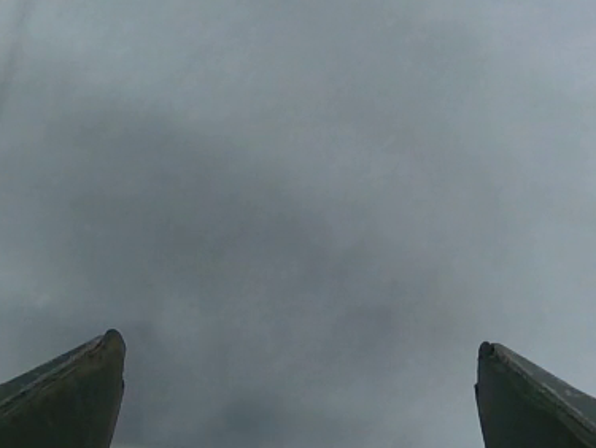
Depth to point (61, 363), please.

Approximately 0.123 m.

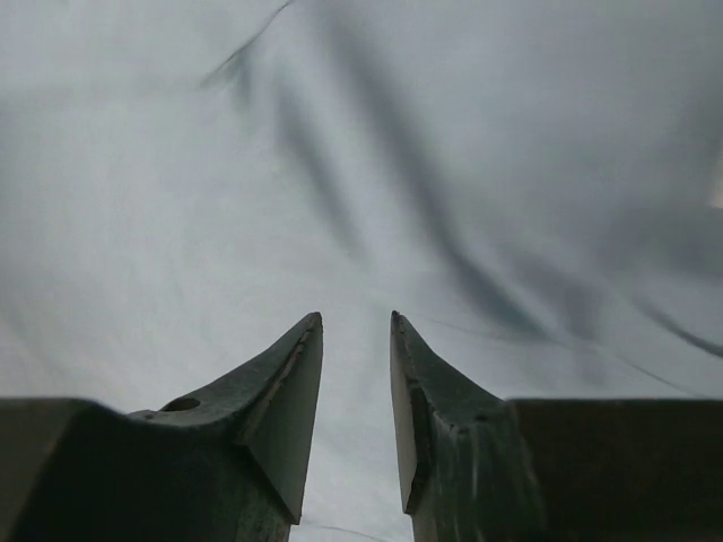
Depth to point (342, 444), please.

Approximately 0.278 m.

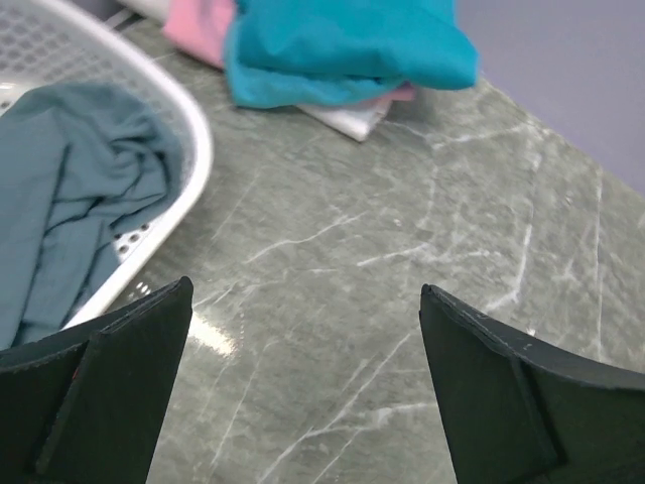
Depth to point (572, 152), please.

Approximately 0.522 m.

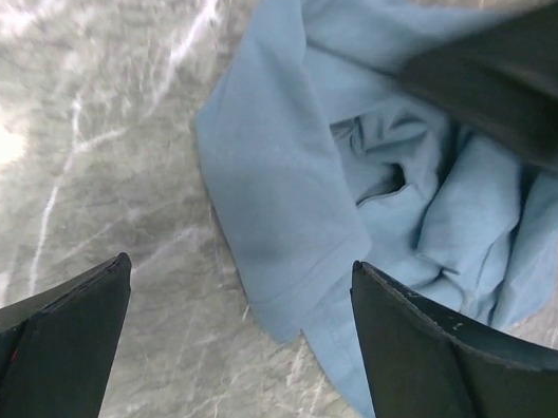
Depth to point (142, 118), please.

Approximately 0.225 m.

